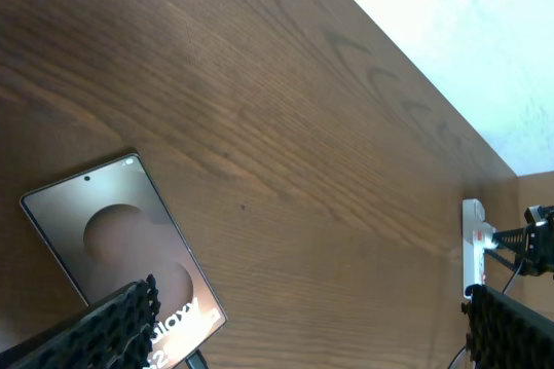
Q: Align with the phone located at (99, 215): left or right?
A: Left.
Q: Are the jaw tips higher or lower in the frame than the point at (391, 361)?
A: Higher.
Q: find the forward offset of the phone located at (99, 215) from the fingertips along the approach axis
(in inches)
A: About 5.0 inches.
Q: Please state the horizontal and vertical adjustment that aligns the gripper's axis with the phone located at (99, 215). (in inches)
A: 6.1 inches left, 1.9 inches down.
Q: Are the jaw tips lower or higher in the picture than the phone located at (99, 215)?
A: Lower.
